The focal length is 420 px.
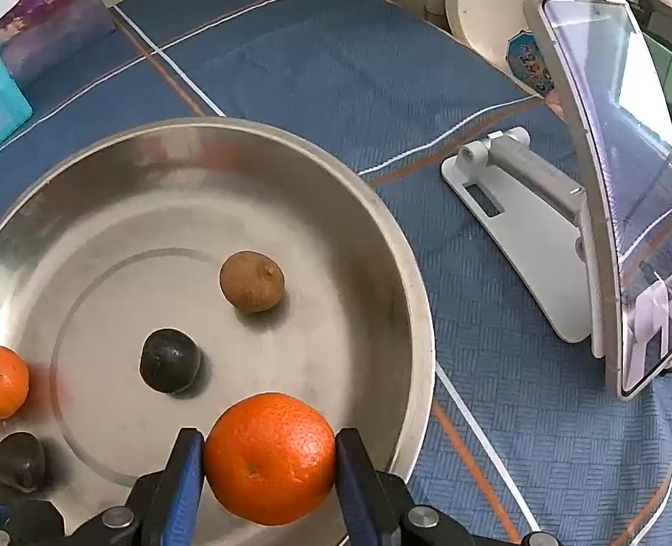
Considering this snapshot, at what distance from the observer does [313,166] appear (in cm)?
17.5

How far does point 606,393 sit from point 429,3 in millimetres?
369

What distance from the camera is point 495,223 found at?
19.5 cm

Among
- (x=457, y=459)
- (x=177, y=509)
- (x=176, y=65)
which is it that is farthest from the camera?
(x=176, y=65)

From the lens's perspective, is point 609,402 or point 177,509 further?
point 609,402

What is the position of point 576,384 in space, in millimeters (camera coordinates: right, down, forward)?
(112, 45, 161)

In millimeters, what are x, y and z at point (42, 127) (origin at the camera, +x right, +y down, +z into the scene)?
(-222, -126, 252)

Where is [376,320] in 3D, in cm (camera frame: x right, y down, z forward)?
(1.6, 1.8, 15.9)

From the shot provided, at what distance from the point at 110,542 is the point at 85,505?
11.9 cm

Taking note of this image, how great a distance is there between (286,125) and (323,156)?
0.07m

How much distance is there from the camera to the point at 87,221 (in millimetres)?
198

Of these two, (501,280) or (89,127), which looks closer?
(501,280)

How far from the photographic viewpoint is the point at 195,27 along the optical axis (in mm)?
299

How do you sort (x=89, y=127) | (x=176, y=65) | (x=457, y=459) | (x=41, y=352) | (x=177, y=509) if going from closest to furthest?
(x=177, y=509) < (x=457, y=459) < (x=41, y=352) < (x=89, y=127) < (x=176, y=65)

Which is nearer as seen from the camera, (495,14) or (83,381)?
(83,381)

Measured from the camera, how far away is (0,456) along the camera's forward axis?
0.13 metres

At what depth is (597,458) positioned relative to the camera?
0.15m

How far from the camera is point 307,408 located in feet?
0.37

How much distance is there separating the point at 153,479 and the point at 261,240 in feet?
0.42

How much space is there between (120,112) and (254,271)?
0.597 feet

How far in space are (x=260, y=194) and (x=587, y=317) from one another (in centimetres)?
16.8

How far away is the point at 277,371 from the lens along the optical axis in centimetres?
16.7

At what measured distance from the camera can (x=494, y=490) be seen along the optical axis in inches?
5.60
